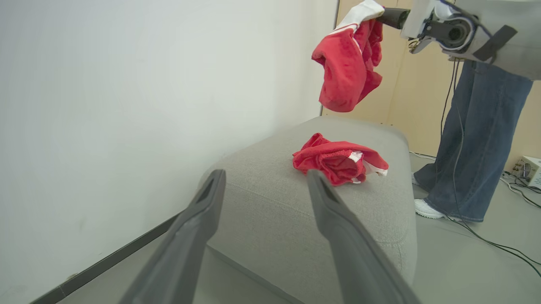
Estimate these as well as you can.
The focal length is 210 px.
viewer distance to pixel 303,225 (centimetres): 42.9
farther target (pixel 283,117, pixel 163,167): pixel 283,117
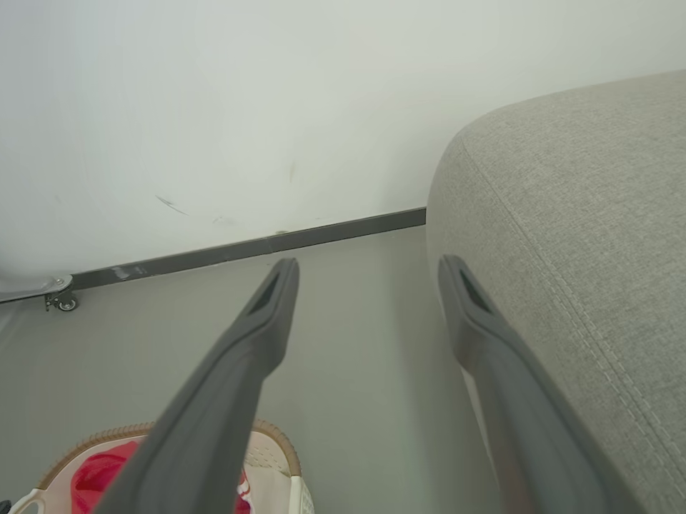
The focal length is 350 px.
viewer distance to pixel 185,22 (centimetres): 50.1
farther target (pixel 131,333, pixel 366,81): pixel 131,333
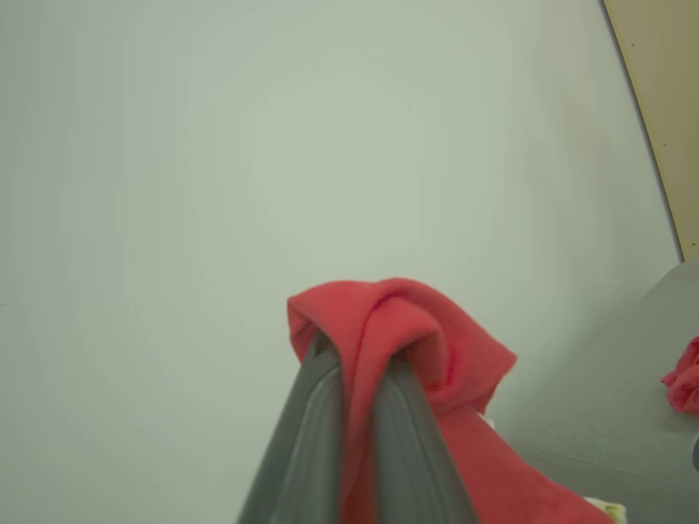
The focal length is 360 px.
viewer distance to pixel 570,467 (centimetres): 52.0
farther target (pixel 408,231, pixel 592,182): pixel 592,182
